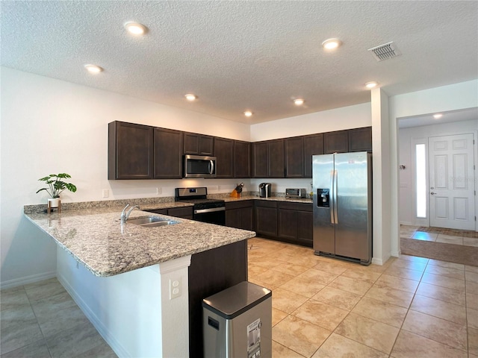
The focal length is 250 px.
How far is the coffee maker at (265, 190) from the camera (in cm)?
553.1
